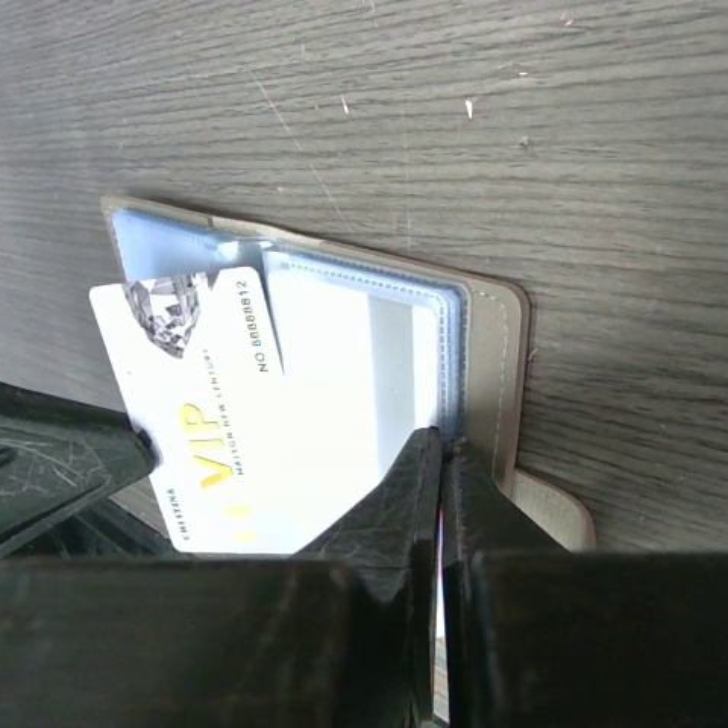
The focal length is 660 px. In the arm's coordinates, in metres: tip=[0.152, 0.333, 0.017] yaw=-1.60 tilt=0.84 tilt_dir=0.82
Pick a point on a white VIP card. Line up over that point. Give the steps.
White VIP card: pixel (199, 417)
Spot straight below the gripper: (461, 440)
Error right in the image ≈ -0.077 m
Error up in the image ≈ -0.008 m (measured in the arm's xy plane; from this camera angle, the point appears above the landing spot)
Image right, in the arm's axes = (cos(yaw), sin(yaw)) = (cos(-1.60), sin(-1.60)) = (-0.029, -1.000)
Image up, in the arm's axes = (-sin(yaw), cos(yaw)) = (1.000, -0.029)
Move = error right × image right + error up × image up = -0.077 × (-0.029, -1.000) + (-0.008) × (1.000, -0.029) = (-0.006, 0.077) m
Target = tip + move = (0.152, 0.333) + (-0.006, 0.077) = (0.146, 0.410) m
Length of the move = √((-0.006)² + 0.077²) = 0.077 m
Lined up before moving (within 0.02 m)? 0.077 ≥ 0.02, so no
